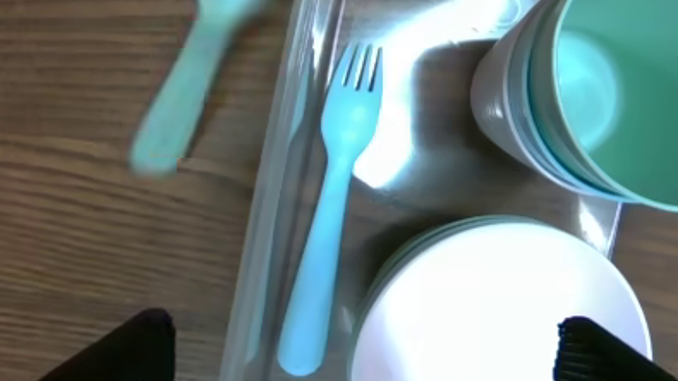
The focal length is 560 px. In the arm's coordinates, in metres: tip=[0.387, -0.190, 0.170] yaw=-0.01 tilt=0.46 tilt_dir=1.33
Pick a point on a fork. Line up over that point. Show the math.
Fork: pixel (332, 234)
Going straight down, the gripper lands at: (330, 210)
Offset right in the image ≈ 0.000 m
Offset up in the image ≈ -0.011 m
Image right, in the arm's axes = (cos(yaw), sin(yaw)) = (cos(-0.01), sin(-0.01)) = (1.000, -0.010)
Image up, in the arm's axes = (-sin(yaw), cos(yaw)) = (0.010, 1.000)
Move = offset right * image right + offset up * image up = 0.000 * (1.000, -0.010) + (-0.011) * (0.010, 1.000) = (0.000, -0.011) m
Target = tip + move = (0.387, -0.190) + (0.000, -0.011) = (0.387, -0.201) m
Length of the move = sqrt(0.000^2 + (-0.011)^2) = 0.011 m
Lined up before the move (within 0.02 m)? 0.011 < 0.02, so yes
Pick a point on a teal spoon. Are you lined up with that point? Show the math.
Teal spoon: pixel (206, 16)
Going straight down, the gripper lands at: (330, 210)
Offset right in the image ≈ -0.058 m
Offset up in the image ≈ 0.089 m
Image right, in the arm's axes = (cos(yaw), sin(yaw)) = (cos(-0.01), sin(-0.01)) = (1.000, -0.010)
Image up, in the arm's axes = (-sin(yaw), cos(yaw)) = (0.010, 1.000)
Move = offset right * image right + offset up * image up = -0.058 * (1.000, -0.010) + 0.089 * (0.010, 1.000) = (-0.057, 0.090) m
Target = tip + move = (0.387, -0.190) + (-0.057, 0.090) = (0.330, -0.100) m
Length of the move = sqrt((-0.057)^2 + 0.090^2) = 0.107 m
Lined up (within 0.02 m)? 0.107 >= 0.02, so no
